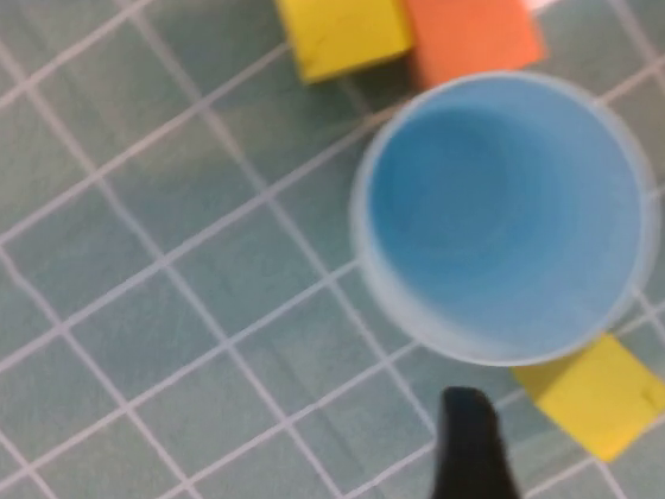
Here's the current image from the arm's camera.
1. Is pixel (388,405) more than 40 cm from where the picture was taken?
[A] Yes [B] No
[B]
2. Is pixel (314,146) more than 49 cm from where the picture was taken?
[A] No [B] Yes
[A]
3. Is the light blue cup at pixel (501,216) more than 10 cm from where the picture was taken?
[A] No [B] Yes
[B]
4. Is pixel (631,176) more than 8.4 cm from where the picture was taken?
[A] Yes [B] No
[A]
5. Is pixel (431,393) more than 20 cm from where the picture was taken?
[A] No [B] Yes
[B]
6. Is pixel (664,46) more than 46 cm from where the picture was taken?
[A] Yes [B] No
[B]
